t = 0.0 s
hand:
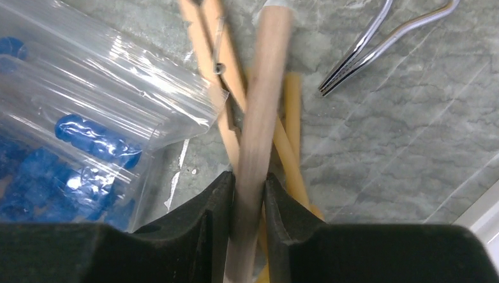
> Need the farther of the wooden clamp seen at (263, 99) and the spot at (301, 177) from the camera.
The spot at (301, 177)
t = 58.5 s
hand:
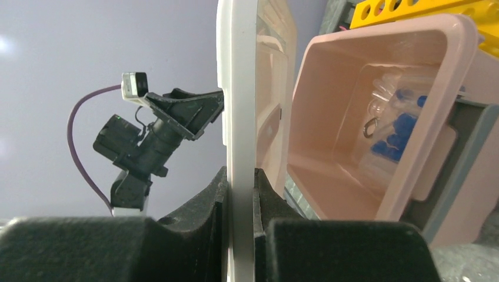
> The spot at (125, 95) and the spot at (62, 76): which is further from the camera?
The spot at (62, 76)
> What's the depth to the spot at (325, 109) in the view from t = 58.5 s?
453 mm
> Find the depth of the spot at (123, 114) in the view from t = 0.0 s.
125 mm
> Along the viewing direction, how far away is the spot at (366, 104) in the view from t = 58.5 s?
453 mm
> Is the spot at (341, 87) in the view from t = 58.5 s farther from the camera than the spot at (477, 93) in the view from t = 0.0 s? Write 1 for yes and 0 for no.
1
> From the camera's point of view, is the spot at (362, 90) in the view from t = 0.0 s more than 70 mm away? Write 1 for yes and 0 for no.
1
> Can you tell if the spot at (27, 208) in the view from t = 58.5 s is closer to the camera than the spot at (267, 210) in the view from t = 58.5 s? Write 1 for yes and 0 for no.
0
